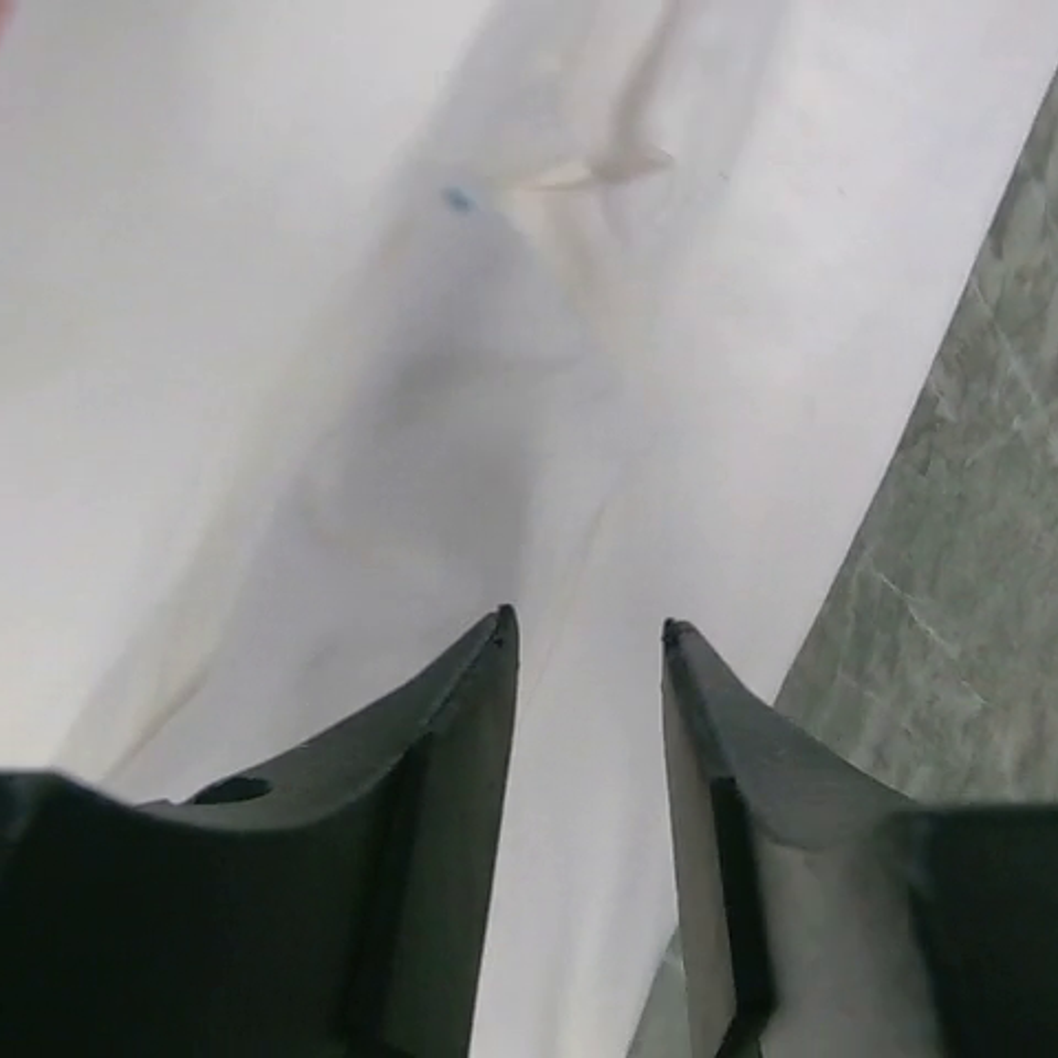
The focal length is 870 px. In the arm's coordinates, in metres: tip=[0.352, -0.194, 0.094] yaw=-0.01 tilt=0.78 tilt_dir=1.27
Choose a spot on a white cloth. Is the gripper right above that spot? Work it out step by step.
White cloth: at (353, 325)
Spot straight below the gripper: (509, 552)
Gap right in the image ≈ -0.040 m
Gap up in the image ≈ 0.061 m
Image right, in the arm's axes = (cos(yaw), sin(yaw)) = (cos(-0.01), sin(-0.01)) = (1.000, -0.010)
Image up, in the arm's axes = (-sin(yaw), cos(yaw)) = (0.010, 1.000)
Move = gap right × image right + gap up × image up = -0.040 × (1.000, -0.010) + 0.061 × (0.010, 1.000) = (-0.039, 0.061) m
Target = tip + move = (0.352, -0.194) + (-0.039, 0.061) = (0.313, -0.133) m
Length of the move = √((-0.039)² + 0.061²) = 0.072 m
Lined up (within 0.02 m)? 0.072 ≥ 0.02, so no
